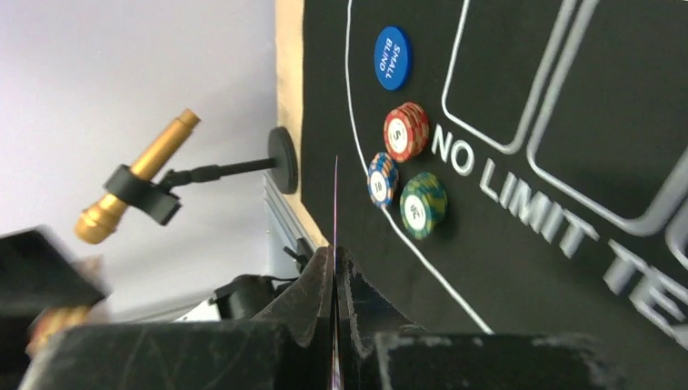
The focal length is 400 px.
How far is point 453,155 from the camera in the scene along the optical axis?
28.1 cm

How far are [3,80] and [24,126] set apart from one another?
6.6 cm

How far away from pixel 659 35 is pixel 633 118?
0.109ft

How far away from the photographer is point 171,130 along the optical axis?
0.545 meters

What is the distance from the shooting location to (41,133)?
0.567 metres

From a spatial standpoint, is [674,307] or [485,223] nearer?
[674,307]

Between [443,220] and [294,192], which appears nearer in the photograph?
[443,220]

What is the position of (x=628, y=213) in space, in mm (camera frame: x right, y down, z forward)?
(130, 8, 180)

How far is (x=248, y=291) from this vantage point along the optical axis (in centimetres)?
51.0

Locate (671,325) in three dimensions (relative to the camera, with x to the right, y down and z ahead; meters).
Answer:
(0.144, 0.058, 0.172)

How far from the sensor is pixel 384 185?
13.70 inches

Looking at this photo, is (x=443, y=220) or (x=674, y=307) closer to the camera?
(x=674, y=307)

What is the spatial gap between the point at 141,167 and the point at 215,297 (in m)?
0.206

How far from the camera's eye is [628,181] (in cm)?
17.8

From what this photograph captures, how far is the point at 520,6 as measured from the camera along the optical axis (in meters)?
0.211

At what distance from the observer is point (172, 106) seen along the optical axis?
628mm

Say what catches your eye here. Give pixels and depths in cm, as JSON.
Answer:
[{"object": "single card", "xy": [335, 197], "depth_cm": 48.6}, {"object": "blue small blind disc", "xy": [392, 57], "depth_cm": 31.7}]

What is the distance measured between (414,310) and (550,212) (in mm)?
186
